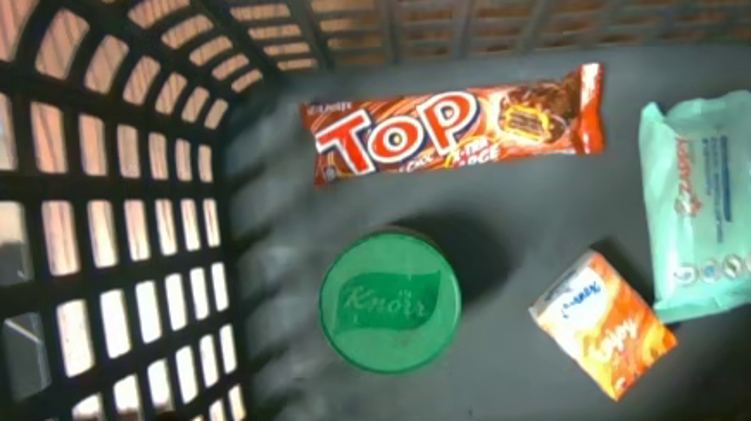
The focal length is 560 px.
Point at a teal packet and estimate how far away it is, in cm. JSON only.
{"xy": [700, 144], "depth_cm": 31.9}
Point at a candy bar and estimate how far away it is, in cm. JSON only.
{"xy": [480, 125], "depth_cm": 31.9}
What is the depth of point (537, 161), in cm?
33.9
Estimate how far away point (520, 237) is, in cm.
34.2
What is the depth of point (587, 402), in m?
0.347
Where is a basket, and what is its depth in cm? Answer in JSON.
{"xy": [125, 237], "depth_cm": 23.0}
